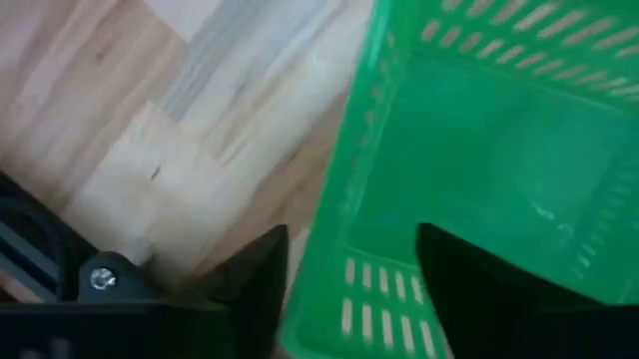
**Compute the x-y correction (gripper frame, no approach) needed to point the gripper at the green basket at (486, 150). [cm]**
right: 6cm and up: 2cm

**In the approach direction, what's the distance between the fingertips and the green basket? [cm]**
around 3cm

